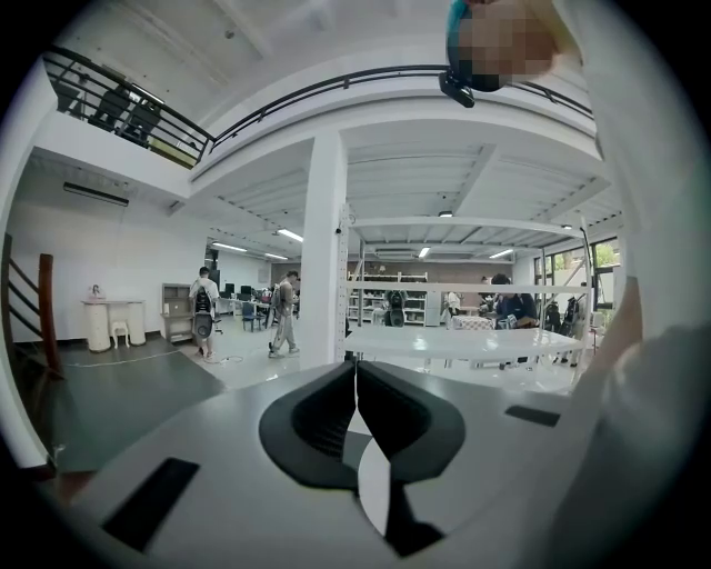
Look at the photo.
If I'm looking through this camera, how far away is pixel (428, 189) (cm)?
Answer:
That's 221.1 cm.
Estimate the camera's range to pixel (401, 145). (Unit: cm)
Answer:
Somewhere near 144.4 cm.
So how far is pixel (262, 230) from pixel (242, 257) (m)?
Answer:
Around 1.531 m.
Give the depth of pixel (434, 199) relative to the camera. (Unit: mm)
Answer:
About 2465 mm from the camera.
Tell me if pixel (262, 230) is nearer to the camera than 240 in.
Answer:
Yep
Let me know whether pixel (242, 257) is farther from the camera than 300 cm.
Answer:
Yep
